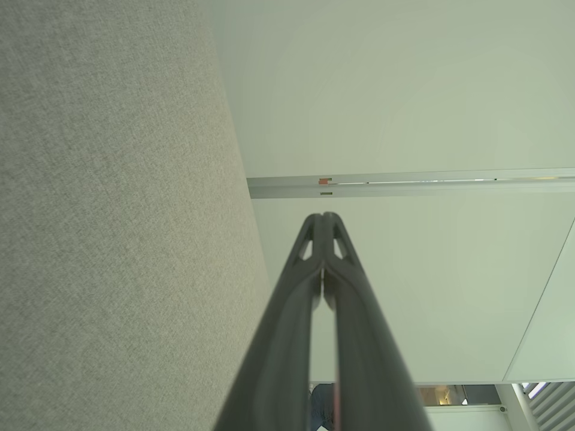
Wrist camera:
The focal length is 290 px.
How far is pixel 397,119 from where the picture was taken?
It's 675 mm away.

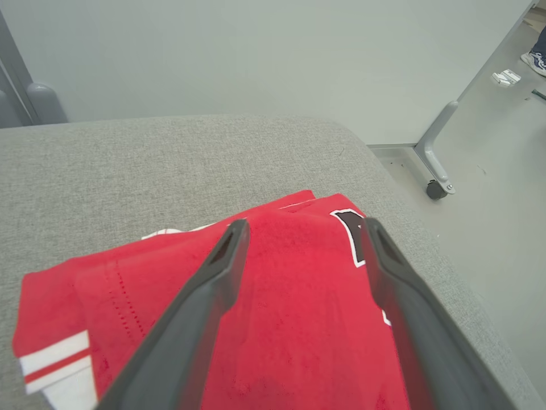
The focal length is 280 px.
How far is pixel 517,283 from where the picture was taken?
It's 802 mm away.

